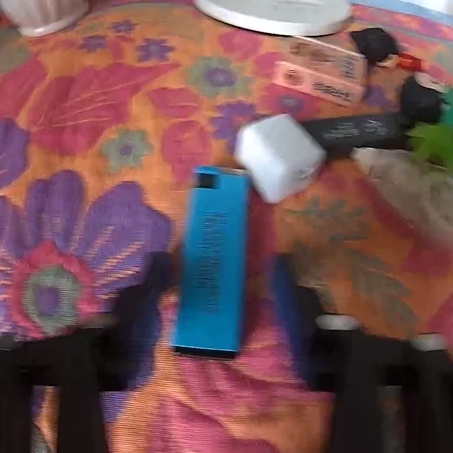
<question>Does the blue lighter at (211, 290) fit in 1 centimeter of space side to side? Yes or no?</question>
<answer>no</answer>
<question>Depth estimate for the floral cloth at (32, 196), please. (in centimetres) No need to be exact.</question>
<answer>14 centimeters, roughly.</answer>
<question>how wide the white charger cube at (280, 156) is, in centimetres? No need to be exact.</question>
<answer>About 3 centimeters.</answer>
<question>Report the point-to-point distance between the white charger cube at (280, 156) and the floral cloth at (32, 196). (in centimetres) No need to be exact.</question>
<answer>Around 12 centimeters.</answer>
